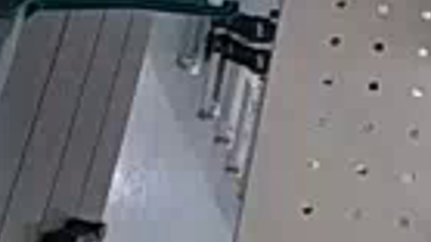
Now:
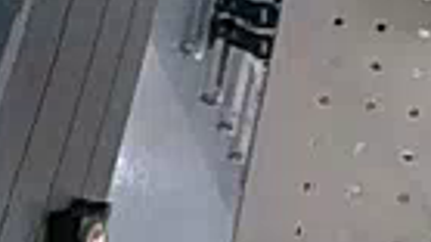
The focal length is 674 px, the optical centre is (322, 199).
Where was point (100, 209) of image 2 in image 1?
[96, 229]
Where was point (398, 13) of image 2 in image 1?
[396, 32]
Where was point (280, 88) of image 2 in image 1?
[277, 110]
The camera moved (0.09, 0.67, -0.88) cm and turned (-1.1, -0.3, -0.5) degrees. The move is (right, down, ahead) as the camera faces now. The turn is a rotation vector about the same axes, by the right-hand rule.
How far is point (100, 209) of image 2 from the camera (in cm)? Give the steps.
Match in image 1: (96, 229)
Lens distortion: small
Corrected for the turn = (96, 229) rotated by (1.1, 0.3, 0.5) degrees = (100, 214)
Parallax in y = 214 - 209 = 5 px, too small to triangulate
Depth by eye ~ 82.2 cm
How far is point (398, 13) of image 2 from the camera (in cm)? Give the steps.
Match in image 1: (396, 32)
Lens distortion: small
Corrected for the turn = (396, 32) rotated by (1.1, 0.3, 0.5) degrees = (401, 19)
Parallax in y = 19 - 13 = 6 px, too small to triangulate
Depth by eye ~ 44.8 cm
